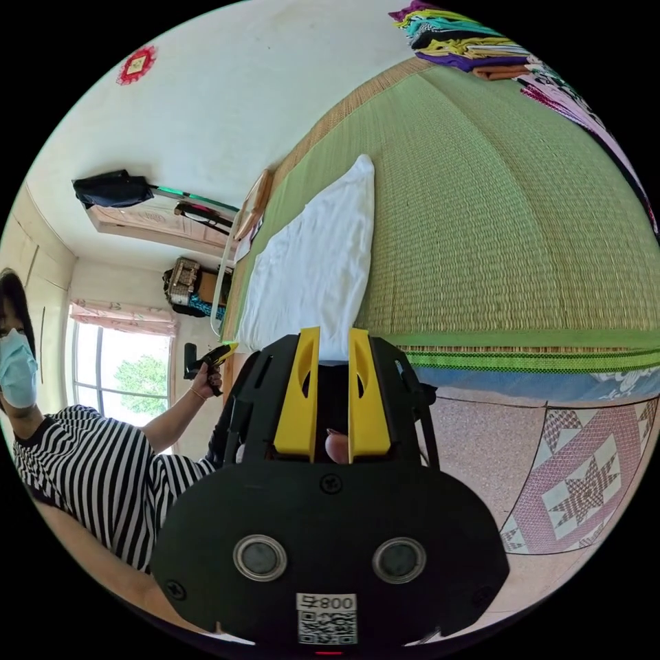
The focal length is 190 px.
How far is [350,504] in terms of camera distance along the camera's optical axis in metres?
0.040

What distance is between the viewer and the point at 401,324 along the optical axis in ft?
0.644

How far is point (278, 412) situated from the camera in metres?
0.070

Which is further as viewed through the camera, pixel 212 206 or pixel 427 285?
pixel 212 206

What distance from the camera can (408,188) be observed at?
0.207 m

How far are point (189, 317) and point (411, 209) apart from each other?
9.653 ft

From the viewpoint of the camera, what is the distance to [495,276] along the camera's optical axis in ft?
0.413

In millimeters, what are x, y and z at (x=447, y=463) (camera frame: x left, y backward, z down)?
(-438, -566, 477)

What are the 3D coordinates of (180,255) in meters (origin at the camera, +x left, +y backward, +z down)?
(1.705, -1.668, -0.922)

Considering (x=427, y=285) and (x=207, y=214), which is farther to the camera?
(x=207, y=214)

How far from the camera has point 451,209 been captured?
0.162 metres

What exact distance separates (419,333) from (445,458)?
2.296 feet

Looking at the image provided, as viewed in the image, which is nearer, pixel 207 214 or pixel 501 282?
pixel 501 282

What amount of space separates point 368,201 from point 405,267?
141 millimetres

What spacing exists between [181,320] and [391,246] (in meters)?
2.936

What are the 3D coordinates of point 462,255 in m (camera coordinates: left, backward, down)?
(-0.125, -0.152, -0.079)

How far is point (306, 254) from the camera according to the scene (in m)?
0.372

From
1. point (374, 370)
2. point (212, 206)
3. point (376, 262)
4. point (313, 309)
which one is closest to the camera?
point (374, 370)

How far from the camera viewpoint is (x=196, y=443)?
222.8 cm

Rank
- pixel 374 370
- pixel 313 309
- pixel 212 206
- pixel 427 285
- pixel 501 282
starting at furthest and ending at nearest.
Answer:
1. pixel 212 206
2. pixel 313 309
3. pixel 427 285
4. pixel 501 282
5. pixel 374 370

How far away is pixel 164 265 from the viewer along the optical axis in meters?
1.824

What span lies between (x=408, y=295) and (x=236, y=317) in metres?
0.745

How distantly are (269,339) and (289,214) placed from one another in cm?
39.8
